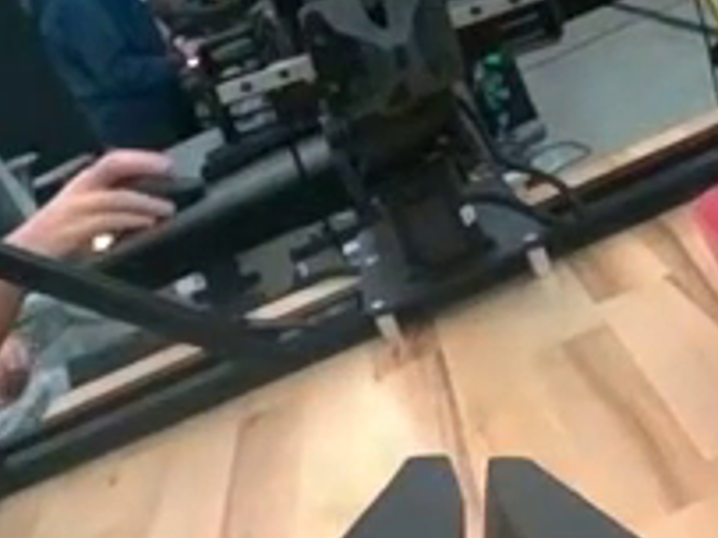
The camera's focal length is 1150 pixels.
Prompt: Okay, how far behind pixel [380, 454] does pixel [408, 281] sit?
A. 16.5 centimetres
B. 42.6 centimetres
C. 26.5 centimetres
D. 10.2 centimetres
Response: A

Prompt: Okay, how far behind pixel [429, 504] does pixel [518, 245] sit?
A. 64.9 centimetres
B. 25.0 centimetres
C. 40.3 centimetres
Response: A

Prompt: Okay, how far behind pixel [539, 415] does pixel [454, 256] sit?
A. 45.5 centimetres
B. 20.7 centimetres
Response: B

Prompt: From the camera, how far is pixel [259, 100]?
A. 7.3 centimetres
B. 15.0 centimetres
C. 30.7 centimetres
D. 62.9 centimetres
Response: D

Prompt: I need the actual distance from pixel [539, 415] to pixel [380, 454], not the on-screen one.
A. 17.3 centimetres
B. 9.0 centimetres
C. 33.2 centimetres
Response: B

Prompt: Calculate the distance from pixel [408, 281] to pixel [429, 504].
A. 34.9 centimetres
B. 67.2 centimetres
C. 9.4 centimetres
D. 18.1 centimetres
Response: B

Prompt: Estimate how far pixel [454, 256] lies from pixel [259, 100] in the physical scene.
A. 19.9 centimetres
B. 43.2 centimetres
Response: A

